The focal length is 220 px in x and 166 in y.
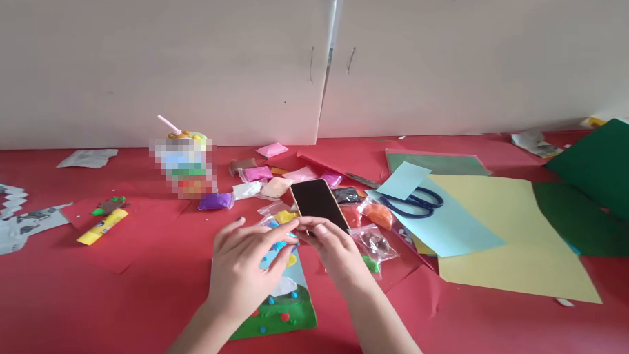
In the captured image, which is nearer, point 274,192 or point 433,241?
point 433,241

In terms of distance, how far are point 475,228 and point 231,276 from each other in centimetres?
43.0

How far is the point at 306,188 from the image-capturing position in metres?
0.462

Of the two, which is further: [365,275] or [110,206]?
[110,206]

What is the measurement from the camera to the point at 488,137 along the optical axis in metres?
0.704

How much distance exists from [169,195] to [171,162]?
126mm

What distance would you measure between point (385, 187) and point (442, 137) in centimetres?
32.7

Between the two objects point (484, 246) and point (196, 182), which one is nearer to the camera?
point (484, 246)

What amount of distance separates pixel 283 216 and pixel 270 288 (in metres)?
0.208

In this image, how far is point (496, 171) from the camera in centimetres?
58.0

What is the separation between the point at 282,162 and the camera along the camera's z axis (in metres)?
0.552

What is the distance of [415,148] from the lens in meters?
0.630

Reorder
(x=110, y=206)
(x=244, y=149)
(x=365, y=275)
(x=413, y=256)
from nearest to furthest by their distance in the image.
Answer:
(x=365, y=275)
(x=413, y=256)
(x=110, y=206)
(x=244, y=149)

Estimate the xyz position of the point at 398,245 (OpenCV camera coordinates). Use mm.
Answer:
(141, 157, 393)

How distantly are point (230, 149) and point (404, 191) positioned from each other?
1.431 ft

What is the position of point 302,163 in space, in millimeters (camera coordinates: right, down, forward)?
(-33, -43, 549)

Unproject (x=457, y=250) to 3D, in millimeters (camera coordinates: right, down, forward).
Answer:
(225, 156, 378)

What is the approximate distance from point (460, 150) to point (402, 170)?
0.682 feet

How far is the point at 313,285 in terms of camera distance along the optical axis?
316 mm

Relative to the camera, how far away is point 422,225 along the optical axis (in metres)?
0.415

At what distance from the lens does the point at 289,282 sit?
0.320 meters

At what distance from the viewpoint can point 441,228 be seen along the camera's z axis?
0.415 m

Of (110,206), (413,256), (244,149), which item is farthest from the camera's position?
(244,149)
